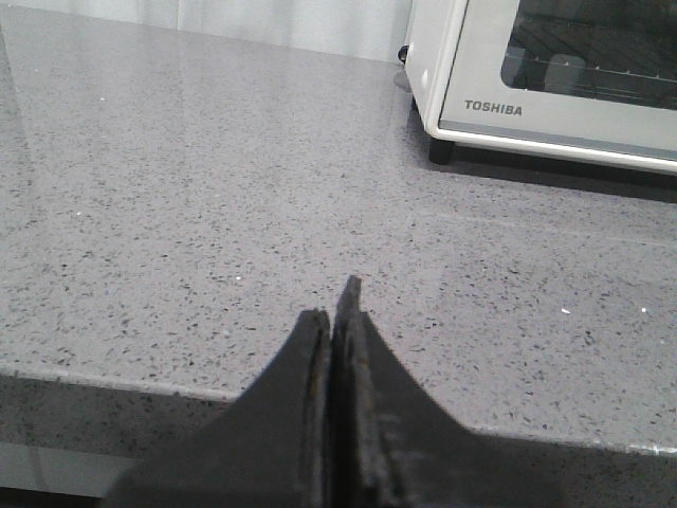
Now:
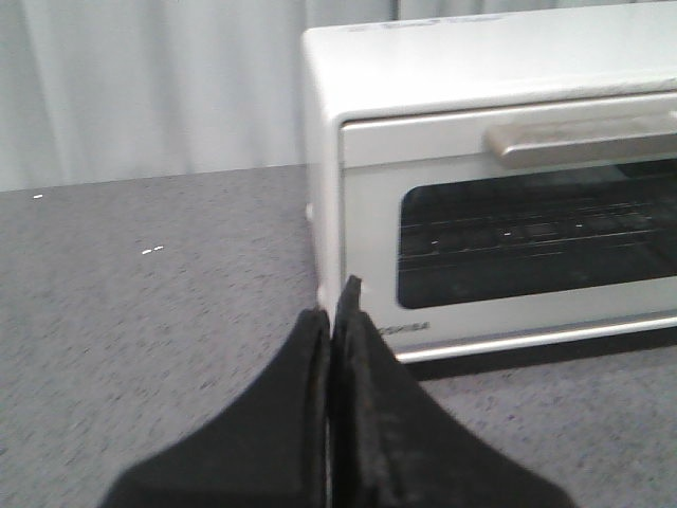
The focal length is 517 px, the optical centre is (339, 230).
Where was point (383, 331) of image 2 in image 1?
[478, 108]
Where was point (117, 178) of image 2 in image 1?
[223, 34]
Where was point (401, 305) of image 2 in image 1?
[502, 81]
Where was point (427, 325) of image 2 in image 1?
[521, 111]
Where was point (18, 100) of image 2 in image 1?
out of view
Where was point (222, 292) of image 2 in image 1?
[315, 106]
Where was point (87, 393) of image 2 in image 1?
[194, 125]
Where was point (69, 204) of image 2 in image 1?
[179, 40]
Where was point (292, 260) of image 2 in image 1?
[380, 104]
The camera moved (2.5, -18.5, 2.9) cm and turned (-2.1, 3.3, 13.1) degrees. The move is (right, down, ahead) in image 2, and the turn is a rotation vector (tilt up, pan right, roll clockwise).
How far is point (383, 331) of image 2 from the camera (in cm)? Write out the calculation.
Same point in image 1: (478, 108)
Lens distortion: small
Without the rotation = (478, 108) rotated by (2.1, -3.3, -13.1) degrees = (415, 65)
Disparity in y = 65 - 331 = -266 px
Pixels from centre = 65 - 230 = -165 px
Depth = (focal length · move down - pixels from centre · move ahead) / disparity = (517 · (-18.5) - (-165) · 2.9) / (-266) = (-9564.5 - (-478.5)) / (-266) = -9086 / (-266) = 34.2 cm
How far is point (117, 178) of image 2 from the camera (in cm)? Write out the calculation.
Same point in image 1: (223, 34)
Lens distortion: small
Without the rotation = (223, 34) rotated by (2.1, -3.3, -13.1) degrees = (144, 45)
Disparity in y = 45 - 178 = -133 px
Pixels from centre = 45 - 230 = -185 px
Depth = (focal length · move down - pixels from centre · move ahead) / disparity = (517 · (-18.5) - (-185) · 2.9) / (-133) = (-9564.5 - (-536.5)) / (-133) = -9028 / (-133) = 67.9 cm
